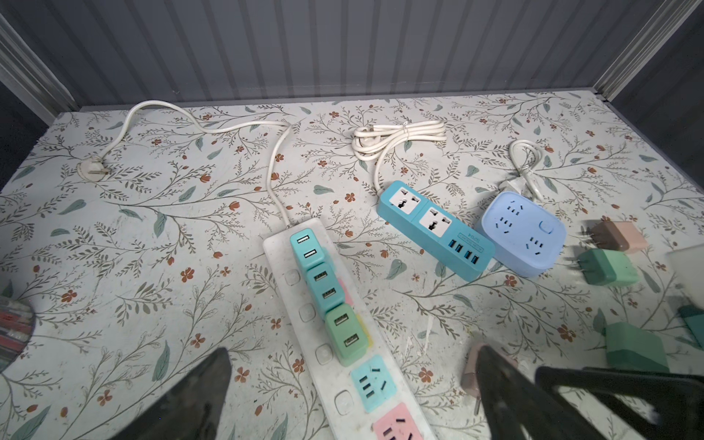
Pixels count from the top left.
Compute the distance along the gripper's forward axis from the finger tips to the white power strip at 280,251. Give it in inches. 7.5 in.
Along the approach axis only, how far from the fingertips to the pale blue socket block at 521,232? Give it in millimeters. 222 mm.
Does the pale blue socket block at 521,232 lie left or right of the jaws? Right.
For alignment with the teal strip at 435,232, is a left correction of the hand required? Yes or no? No.
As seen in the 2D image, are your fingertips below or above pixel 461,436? Above.
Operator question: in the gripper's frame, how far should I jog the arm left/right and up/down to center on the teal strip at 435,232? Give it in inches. Right by 4.4 in, down by 2.8 in.
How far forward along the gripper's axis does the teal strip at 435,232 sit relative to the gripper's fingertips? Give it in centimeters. 21.8 cm.
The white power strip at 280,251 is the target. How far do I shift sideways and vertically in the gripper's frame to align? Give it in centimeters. Left by 8.4 cm, down by 7.7 cm.
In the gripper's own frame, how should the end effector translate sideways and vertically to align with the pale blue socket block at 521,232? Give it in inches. Right by 9.0 in, down by 2.9 in.
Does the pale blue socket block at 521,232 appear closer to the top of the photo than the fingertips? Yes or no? Yes.
